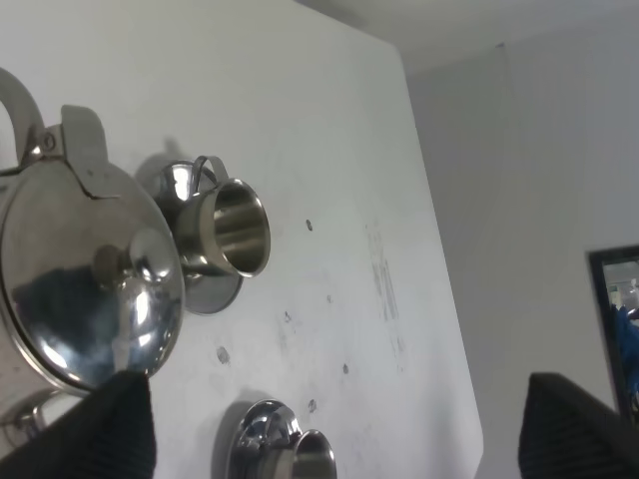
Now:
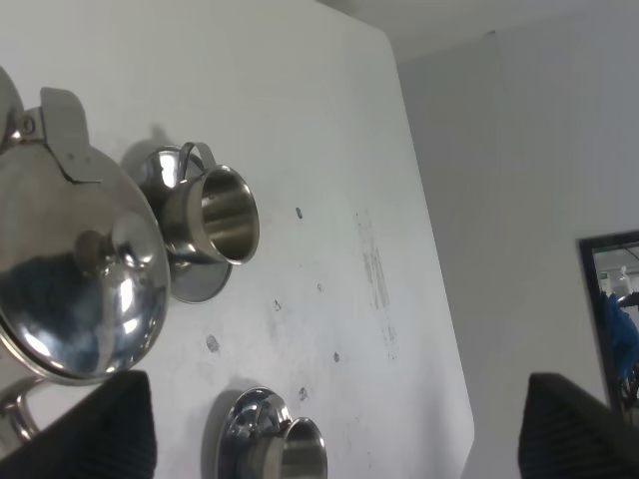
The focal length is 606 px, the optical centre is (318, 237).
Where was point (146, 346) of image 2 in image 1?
[160, 359]
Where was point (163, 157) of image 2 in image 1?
[176, 170]
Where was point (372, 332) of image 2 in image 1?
[382, 344]
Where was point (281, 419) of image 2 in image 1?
[290, 431]
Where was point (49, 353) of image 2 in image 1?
[66, 366]
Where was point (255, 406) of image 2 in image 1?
[265, 418]
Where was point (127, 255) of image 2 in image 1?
[144, 270]
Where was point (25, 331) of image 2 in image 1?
[44, 344]
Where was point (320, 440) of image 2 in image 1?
[330, 452]
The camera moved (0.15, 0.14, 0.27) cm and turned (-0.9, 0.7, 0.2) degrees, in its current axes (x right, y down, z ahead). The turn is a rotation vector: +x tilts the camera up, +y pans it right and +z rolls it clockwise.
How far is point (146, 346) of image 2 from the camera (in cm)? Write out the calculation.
In image 1: (160, 359)
Lens distortion: small
Corrected for the turn = (160, 359) rotated by (0.9, -0.7, -0.2) degrees = (153, 350)
Shift in x = 153 - 146 = 7 px, too small to triangulate
Depth by eye ≈ 18.9 cm
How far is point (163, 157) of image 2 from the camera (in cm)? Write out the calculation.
In image 1: (176, 170)
Lens distortion: small
Corrected for the turn = (176, 170) rotated by (0.9, -0.7, -0.2) degrees = (168, 161)
Shift in x = 168 - 163 = 5 px, too small to triangulate
Depth by eye ≈ 34.5 cm
